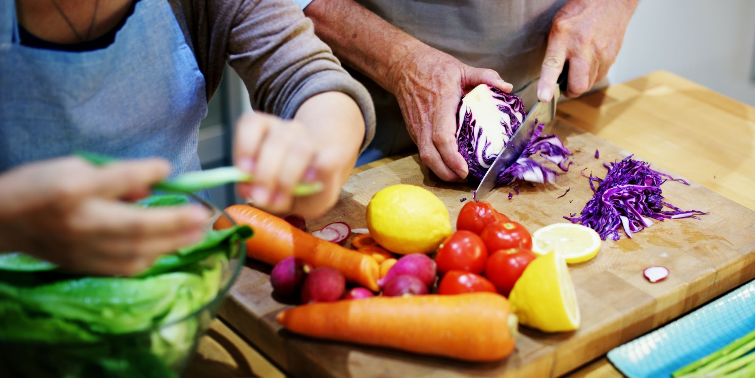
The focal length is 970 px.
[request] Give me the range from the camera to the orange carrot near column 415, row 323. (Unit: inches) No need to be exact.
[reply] 33 inches
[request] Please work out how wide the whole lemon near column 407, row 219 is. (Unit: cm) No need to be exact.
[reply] 7 centimetres
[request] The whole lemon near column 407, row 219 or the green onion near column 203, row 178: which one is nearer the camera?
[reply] The green onion
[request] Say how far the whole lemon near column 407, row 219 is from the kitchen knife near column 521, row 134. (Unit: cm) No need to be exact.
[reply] 29 centimetres
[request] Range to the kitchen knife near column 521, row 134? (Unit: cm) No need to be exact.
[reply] 118 centimetres
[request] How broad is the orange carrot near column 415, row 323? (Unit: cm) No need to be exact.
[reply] 5 centimetres
